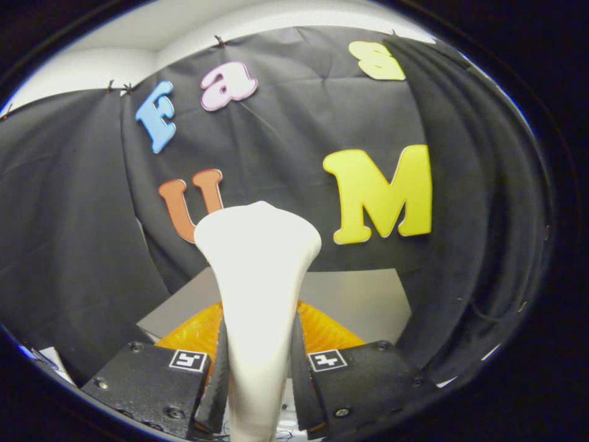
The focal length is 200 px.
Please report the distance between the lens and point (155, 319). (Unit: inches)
Roughly 10.3 inches from the viewpoint.
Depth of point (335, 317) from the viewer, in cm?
Estimated at 28.8 centimetres.
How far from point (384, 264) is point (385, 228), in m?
approx 0.139 metres
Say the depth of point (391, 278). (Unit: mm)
374 millimetres from the camera.
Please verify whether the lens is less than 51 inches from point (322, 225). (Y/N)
Y.
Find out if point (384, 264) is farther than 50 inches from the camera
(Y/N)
N.
